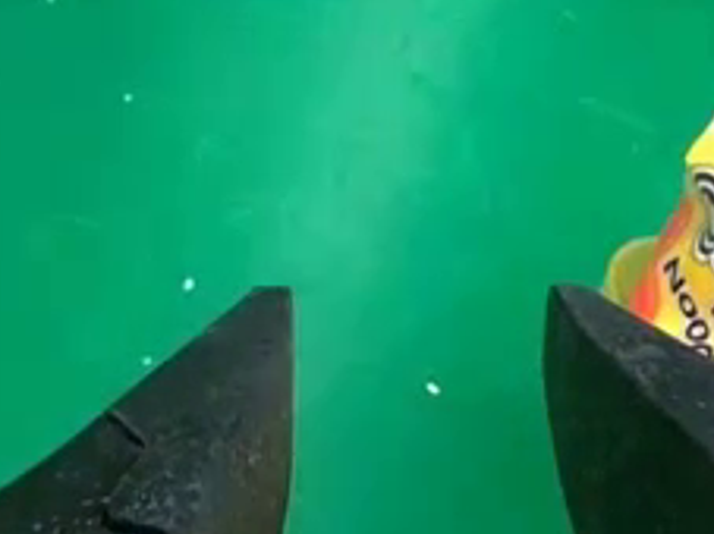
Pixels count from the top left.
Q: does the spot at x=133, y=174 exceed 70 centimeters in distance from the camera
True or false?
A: false
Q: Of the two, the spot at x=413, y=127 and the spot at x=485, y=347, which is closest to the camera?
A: the spot at x=485, y=347
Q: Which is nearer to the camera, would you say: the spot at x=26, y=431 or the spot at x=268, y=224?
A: the spot at x=26, y=431
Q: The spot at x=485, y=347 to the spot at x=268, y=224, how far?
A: 8.6 centimeters
